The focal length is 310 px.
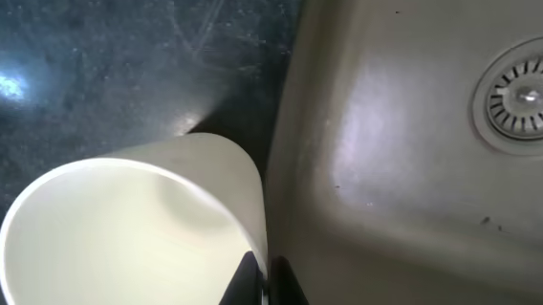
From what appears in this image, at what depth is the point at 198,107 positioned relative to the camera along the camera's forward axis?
0.158 m

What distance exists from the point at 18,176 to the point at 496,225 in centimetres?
28.7

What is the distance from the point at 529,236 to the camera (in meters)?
0.173

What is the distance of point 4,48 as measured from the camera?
16.4cm

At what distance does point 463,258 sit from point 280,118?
135mm

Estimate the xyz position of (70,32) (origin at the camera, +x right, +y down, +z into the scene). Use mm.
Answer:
(-102, -60, 156)

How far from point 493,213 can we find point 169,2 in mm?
203

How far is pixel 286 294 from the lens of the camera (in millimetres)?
73

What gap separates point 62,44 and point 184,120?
7.4 cm

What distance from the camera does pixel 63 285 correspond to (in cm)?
10.5

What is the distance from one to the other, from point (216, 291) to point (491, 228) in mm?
156

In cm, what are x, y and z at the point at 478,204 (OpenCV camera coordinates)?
(11.7, 2.9, 17.8)

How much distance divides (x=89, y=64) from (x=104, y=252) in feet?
0.321

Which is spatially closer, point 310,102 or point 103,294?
point 103,294

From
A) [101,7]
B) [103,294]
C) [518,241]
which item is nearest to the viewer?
[103,294]

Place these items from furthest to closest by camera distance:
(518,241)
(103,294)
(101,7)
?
(518,241), (101,7), (103,294)

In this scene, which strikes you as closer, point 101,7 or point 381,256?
point 101,7

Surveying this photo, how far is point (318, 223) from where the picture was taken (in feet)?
0.612

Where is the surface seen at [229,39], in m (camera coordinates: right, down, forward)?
(-0.019, -0.052, 0.146)

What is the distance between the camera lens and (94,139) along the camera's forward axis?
0.174 meters

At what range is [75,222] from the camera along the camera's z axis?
0.361ft

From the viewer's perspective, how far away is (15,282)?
0.302ft

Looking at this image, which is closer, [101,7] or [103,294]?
[103,294]
